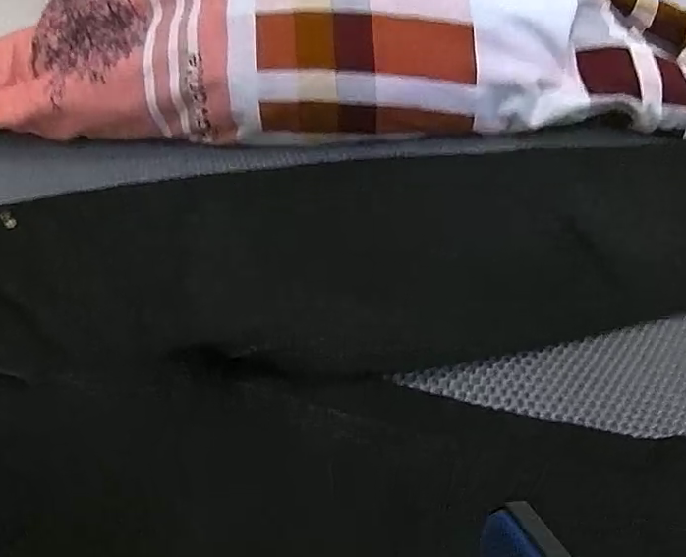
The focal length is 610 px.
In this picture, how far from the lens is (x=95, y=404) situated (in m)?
0.281

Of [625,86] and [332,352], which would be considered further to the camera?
[625,86]

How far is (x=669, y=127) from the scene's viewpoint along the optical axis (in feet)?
1.557

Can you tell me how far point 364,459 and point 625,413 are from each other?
0.138 meters

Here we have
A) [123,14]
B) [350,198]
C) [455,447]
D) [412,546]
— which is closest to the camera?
[412,546]

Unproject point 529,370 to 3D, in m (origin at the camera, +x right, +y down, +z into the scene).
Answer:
(0.098, 0.046, 0.301)

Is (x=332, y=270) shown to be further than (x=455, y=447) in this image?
Yes

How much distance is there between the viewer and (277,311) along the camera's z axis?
12.79 inches

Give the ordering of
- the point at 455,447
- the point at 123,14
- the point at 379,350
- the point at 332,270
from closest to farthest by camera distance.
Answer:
the point at 455,447 → the point at 379,350 → the point at 332,270 → the point at 123,14

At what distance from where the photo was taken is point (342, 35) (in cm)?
44.1

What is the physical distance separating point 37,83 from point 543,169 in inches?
18.30

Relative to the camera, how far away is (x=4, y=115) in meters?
0.526

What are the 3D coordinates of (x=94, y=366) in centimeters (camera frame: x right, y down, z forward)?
(-13.1, 4.7, 29.9)

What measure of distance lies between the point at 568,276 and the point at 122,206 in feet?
1.037

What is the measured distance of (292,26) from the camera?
0.442m

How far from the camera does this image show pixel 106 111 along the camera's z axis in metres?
0.488

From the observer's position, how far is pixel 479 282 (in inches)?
13.73

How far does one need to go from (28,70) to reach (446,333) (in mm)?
514

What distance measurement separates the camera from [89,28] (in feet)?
1.633

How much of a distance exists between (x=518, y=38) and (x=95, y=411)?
1.357 ft

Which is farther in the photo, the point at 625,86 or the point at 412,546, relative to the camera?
the point at 625,86

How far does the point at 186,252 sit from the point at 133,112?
18.6cm

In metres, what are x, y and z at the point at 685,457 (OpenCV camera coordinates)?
(0.171, 0.080, 0.251)
